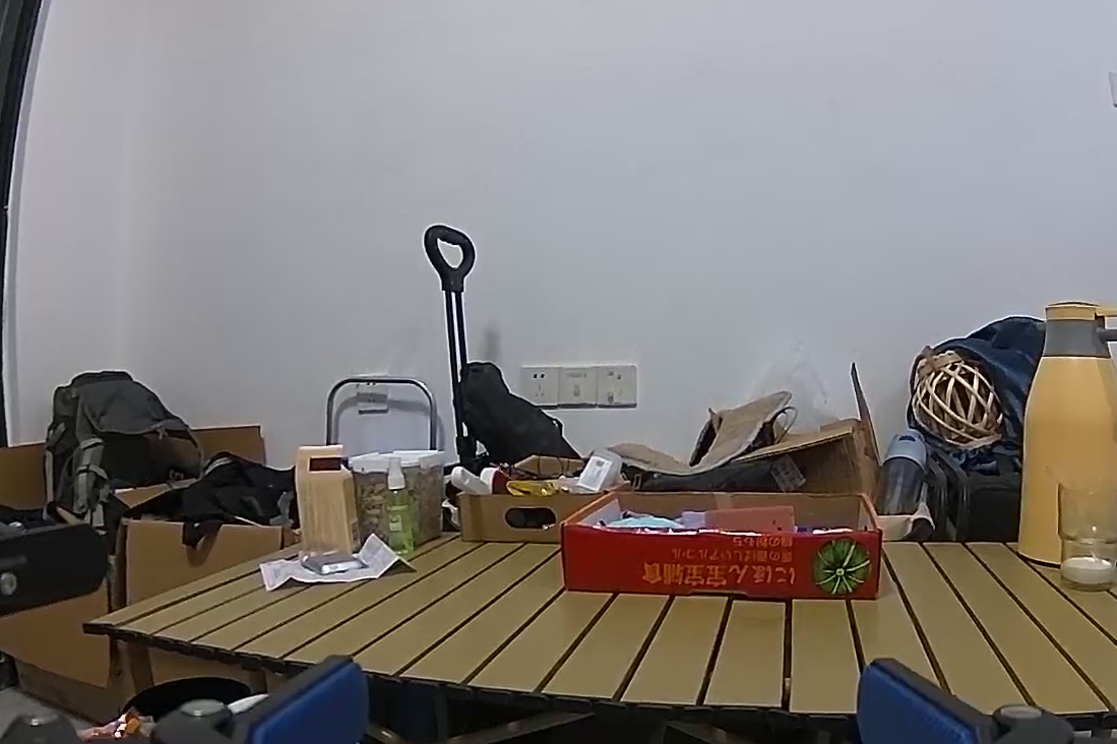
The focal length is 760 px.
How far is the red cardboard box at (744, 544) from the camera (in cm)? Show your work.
Actual size ≈ 32.4 cm
Opposite edges: (561, 541), (880, 547)
Size in the image = sqrt((880 - 561)^2 + (547 - 541)^2) = 319 px
Depth = focal length * actual size / size in the image = 760 * 32.4 / 319 = 77.2 cm
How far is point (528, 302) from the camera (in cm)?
162.7
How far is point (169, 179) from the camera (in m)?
1.777
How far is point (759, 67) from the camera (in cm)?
144.3
